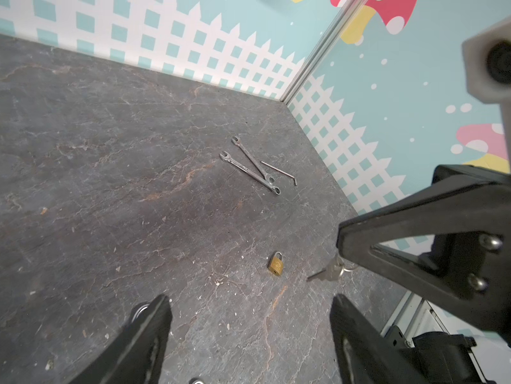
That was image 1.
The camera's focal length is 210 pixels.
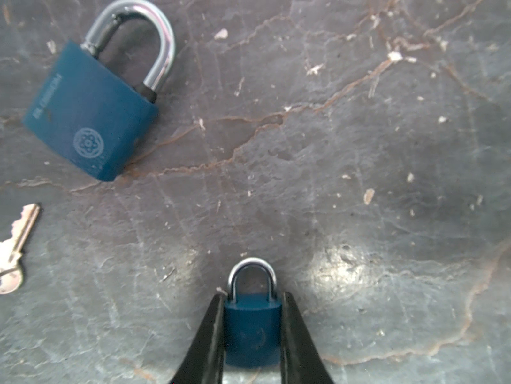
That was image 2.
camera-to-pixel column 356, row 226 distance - 9.6 centimeters
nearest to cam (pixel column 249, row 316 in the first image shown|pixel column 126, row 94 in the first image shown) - Pixel column 249, row 316 in the first image shown
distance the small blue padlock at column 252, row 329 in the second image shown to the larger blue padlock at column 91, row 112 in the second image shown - 9.8 centimeters
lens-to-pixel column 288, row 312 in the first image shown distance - 37.0 centimeters
